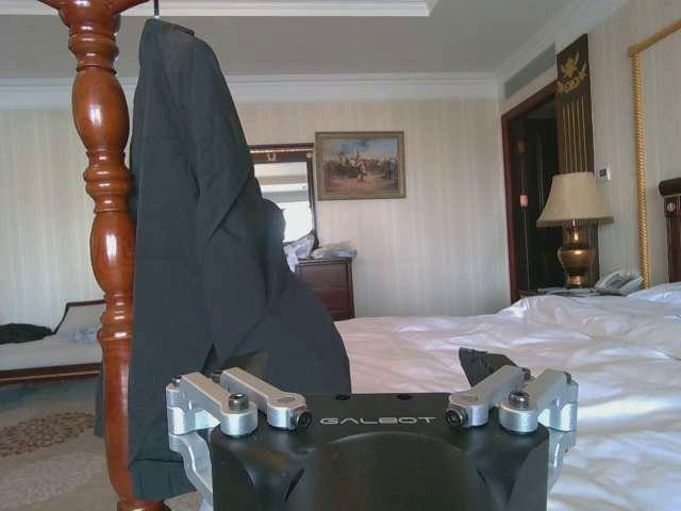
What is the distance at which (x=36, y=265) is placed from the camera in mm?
3534

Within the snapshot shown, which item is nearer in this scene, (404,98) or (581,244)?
(581,244)

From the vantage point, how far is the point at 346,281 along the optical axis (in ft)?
10.981

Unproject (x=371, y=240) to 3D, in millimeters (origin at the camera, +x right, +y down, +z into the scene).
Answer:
(269, -194, 3878)

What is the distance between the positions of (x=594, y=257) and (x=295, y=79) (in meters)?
2.805

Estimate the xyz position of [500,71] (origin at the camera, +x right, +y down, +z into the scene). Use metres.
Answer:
(1.460, -1.750, 3.848)

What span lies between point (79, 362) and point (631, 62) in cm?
399.2

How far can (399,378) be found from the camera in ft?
3.281

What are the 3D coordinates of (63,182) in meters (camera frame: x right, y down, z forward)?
(-2.394, -0.672, 3.556)

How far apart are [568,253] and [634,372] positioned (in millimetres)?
1927

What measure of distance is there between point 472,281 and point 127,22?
3.432 meters

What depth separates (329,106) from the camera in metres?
3.812

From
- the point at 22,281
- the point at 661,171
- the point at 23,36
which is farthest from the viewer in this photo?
the point at 22,281

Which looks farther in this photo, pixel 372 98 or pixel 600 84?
pixel 372 98

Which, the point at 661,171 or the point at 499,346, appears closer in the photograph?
the point at 499,346

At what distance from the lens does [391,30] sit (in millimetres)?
3060

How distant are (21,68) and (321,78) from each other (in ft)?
7.856

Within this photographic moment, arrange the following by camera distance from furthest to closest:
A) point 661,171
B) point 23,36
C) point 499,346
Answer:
point 23,36 > point 661,171 > point 499,346

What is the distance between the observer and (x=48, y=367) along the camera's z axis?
284.1cm

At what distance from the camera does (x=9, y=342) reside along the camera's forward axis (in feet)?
10.631

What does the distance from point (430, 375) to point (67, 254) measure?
11.945 ft

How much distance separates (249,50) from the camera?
320.5 cm

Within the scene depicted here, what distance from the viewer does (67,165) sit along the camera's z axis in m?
3.559
